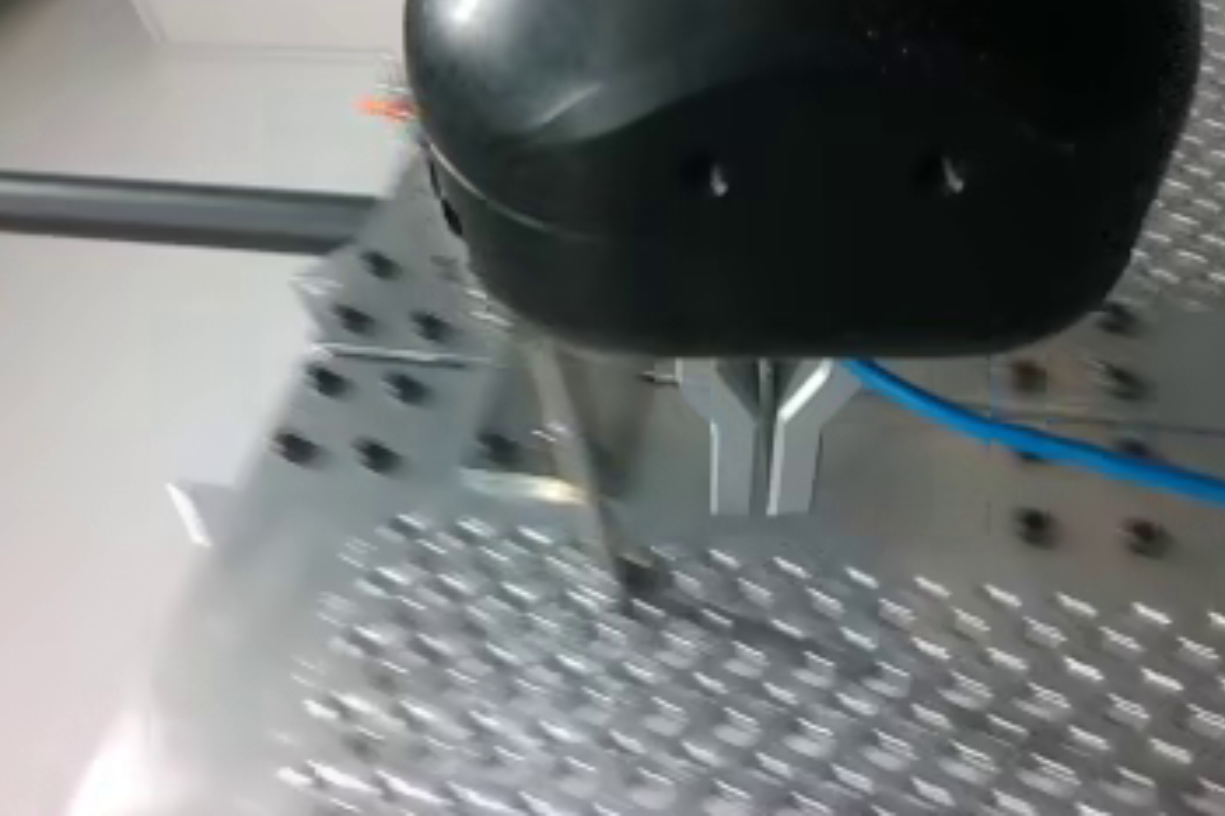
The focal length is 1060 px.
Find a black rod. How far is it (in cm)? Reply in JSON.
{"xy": [1, 201], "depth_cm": 51.0}
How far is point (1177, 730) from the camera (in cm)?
27.8
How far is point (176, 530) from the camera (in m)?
1.298
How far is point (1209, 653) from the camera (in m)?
0.291
